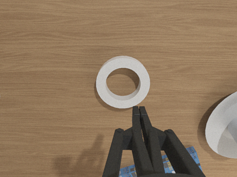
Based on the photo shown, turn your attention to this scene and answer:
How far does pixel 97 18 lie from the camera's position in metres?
0.324

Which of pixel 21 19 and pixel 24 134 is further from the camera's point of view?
pixel 24 134

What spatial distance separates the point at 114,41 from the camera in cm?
34.1

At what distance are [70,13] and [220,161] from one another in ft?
1.802

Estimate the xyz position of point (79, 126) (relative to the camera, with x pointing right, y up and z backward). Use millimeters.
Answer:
(-100, -98, -421)

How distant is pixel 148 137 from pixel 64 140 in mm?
356

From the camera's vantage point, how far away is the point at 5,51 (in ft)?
1.139

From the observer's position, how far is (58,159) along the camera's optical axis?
1.519 ft

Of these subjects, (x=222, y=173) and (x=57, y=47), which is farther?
(x=222, y=173)

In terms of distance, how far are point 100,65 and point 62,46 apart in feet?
0.288

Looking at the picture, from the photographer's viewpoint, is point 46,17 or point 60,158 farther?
point 60,158

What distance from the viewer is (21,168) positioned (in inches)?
18.73

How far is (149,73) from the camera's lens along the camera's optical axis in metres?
0.368

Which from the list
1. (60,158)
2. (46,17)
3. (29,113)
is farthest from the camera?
(60,158)

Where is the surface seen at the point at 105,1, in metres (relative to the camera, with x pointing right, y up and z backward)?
(-0.025, 0.166, -0.313)

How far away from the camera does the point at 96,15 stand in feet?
1.058

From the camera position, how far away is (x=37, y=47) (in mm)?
345

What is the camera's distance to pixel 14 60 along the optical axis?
1.165 feet

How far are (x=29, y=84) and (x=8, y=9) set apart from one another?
0.156 m

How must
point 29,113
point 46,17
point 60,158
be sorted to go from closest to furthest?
1. point 46,17
2. point 29,113
3. point 60,158

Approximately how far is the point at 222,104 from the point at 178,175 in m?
0.375

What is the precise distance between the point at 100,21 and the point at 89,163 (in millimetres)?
382

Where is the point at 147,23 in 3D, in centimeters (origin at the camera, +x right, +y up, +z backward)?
(5.8, 13.1, -32.9)
